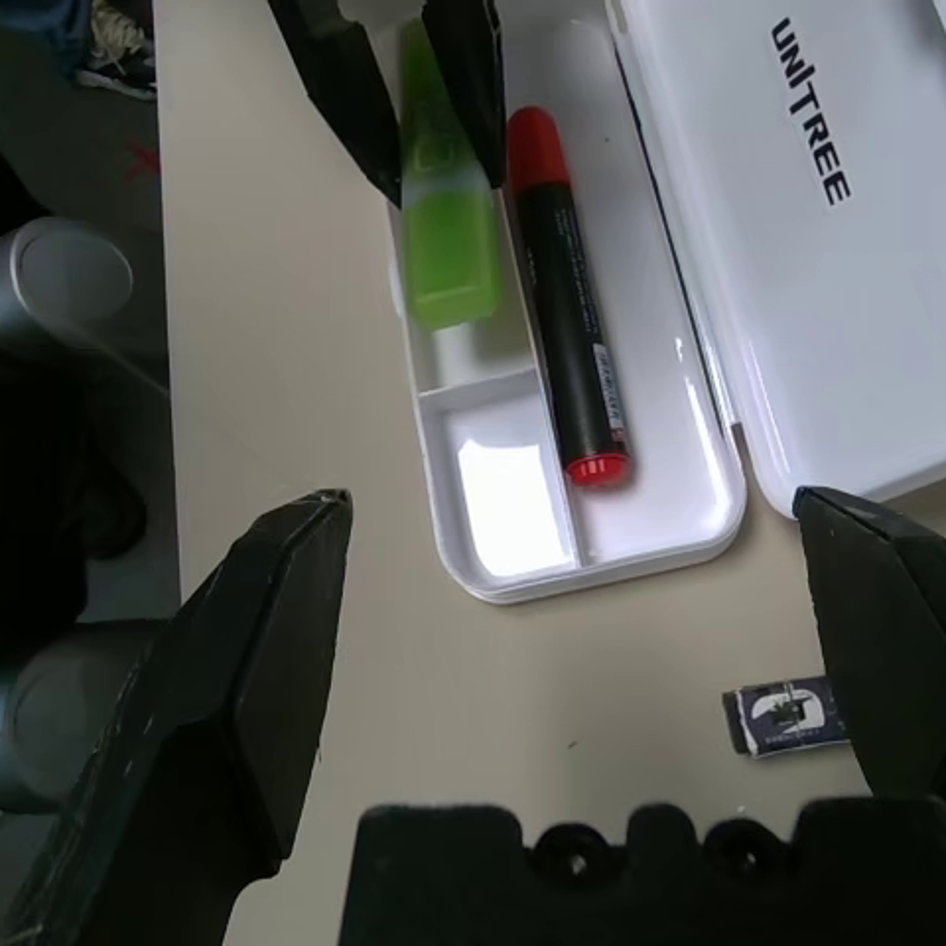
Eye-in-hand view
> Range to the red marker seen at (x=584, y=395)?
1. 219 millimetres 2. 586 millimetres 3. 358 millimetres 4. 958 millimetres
1.
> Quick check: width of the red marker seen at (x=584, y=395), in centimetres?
1.7 centimetres
